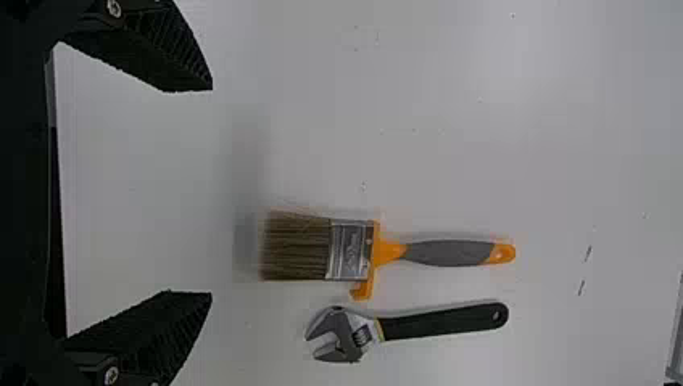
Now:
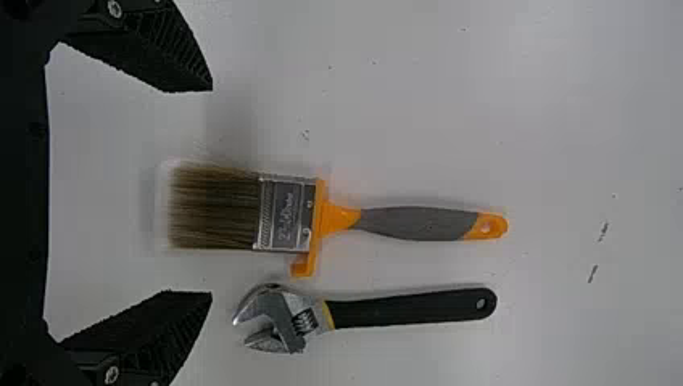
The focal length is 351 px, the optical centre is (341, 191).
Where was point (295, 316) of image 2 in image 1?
[355, 331]
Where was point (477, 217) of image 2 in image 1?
[493, 247]
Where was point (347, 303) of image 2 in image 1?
[394, 319]
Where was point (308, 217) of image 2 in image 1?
[368, 252]
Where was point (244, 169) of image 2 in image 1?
[318, 216]
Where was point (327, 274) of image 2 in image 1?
[381, 296]
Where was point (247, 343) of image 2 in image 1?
[315, 355]
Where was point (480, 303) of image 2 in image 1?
[496, 315]
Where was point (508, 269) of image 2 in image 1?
[516, 287]
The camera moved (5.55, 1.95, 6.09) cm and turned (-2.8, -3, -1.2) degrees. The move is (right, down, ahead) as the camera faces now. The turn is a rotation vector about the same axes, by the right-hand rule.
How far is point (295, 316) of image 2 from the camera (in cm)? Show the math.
Same point in image 1: (355, 331)
Lens distortion: small
Without the rotation = (355, 331) rotated by (2.8, 3, 1.2) degrees = (370, 312)
Disparity in x = 370 − 295 = 75 px
Pixels from centre = 370 − 341 = 29 px
Depth = (focal length × move right − pixels from centre × move ahead) / disparity = (351 × 5.55 − 29 × 6.09) / 75 = (1948.05 − 176.61) / 75 = 1771.44 / 75 = 23.6 cm
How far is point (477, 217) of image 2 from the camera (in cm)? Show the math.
Same point in image 1: (493, 247)
Lens distortion: small
Without the rotation = (493, 247) rotated by (2.8, 3, 1.2) degrees = (513, 234)
Disparity in x = 513 − 477 = 36 px
Pixels from centre = 513 − 341 = 172 px
Depth = (focal length × move right − pixels from centre × move ahead) / disparity = (351 × 5.55 − 172 × 6.09) / 36 = (1948.05 − 1047.48) / 36 = 900.57 / 36 = 25.0 cm
